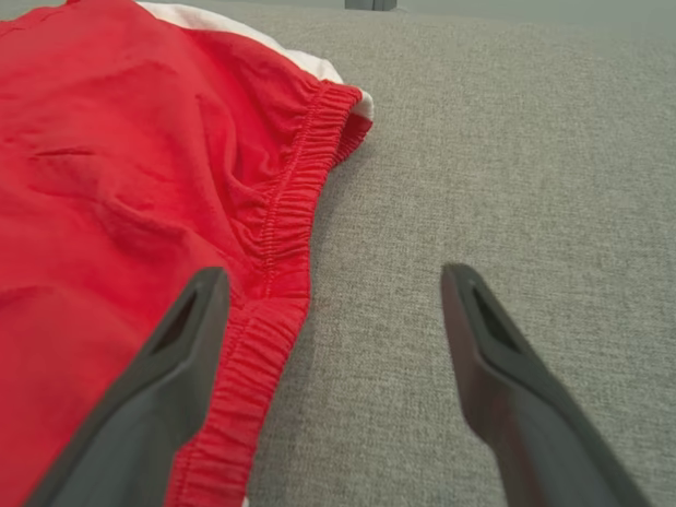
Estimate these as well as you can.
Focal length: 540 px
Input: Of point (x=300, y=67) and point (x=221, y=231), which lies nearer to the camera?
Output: point (x=221, y=231)
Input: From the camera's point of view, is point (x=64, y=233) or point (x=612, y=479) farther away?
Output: point (x=64, y=233)
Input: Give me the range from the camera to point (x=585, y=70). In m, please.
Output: 0.320
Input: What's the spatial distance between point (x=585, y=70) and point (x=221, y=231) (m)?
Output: 0.254
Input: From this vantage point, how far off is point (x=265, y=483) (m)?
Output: 0.156
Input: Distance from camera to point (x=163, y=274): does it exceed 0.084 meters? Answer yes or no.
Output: Yes.
